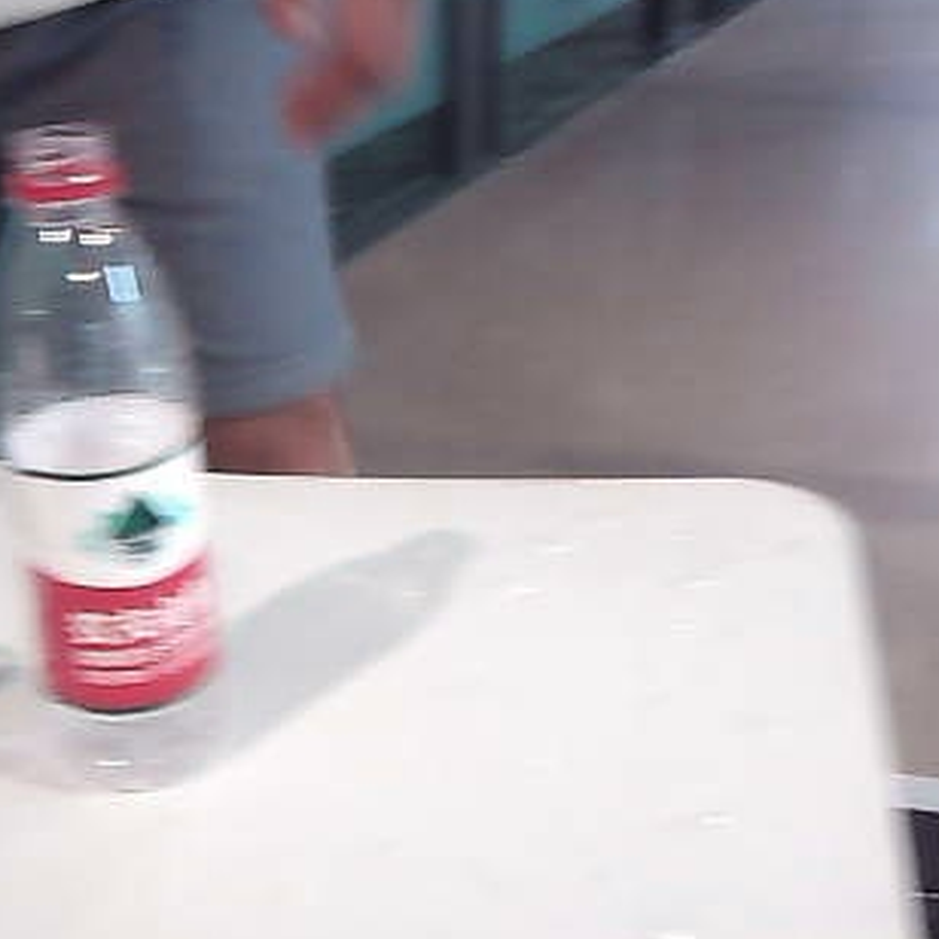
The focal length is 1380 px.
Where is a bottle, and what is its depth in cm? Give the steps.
Pixel: (89, 376)
Edge pixels: (49, 126), (150, 783)
Size in the image = sqrt((150 - 49)^2 + (783 - 126)^2) = 665 px
Actual size ≈ 22.4 cm
Depth = focal length * actual size / size in the image = 1380 * 22.4 / 665 = 46.5 cm
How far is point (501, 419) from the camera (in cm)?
236.0
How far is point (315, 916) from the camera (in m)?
0.433
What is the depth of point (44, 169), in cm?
41.4
